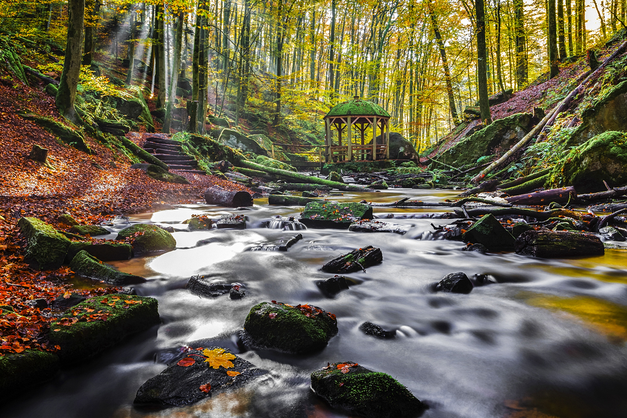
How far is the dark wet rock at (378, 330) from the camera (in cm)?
345.1
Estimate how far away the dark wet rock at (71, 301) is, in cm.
344.7
